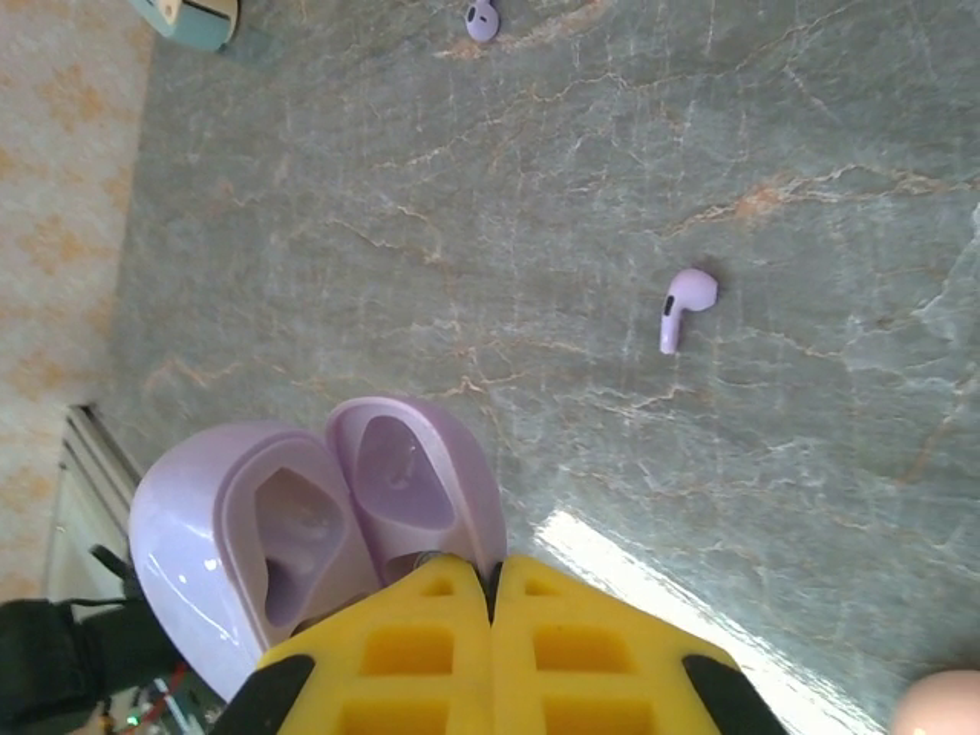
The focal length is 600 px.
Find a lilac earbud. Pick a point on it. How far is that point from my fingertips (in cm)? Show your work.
Where the fingertips would meet: pixel (498, 587), depth: about 9.3 cm
Lilac earbud: pixel (692, 291), depth: about 21.2 cm
Ahead = object depth - fingertip depth = 21.2 - 9.3 = 11.9 cm
Right of the fingertips: about 6.9 cm
Down from the fingertips: about -6.0 cm
Straight-line distance = sqrt(ahead^2 + right^2 + down^2) = sqrt(11.9^2 + 6.9^2 + (-6.0)^2) = 15.0 cm
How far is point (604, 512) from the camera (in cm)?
24.8
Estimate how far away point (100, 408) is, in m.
0.603
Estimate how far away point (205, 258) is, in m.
0.459
